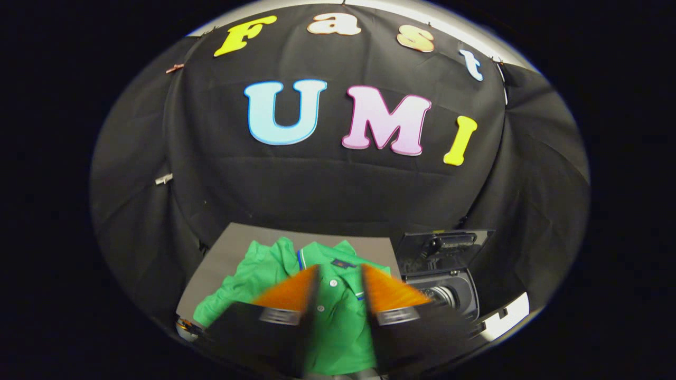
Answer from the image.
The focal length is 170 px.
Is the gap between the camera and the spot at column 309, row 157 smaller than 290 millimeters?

No

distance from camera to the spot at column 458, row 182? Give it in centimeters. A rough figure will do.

81 centimeters, roughly.

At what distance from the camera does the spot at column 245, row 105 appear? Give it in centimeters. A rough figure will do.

Roughly 54 centimeters.

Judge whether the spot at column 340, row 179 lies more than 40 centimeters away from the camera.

Yes

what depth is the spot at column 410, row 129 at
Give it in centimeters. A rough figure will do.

Close to 65 centimeters.

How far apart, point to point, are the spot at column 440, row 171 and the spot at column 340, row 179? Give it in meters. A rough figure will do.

Estimated: 0.51 meters.

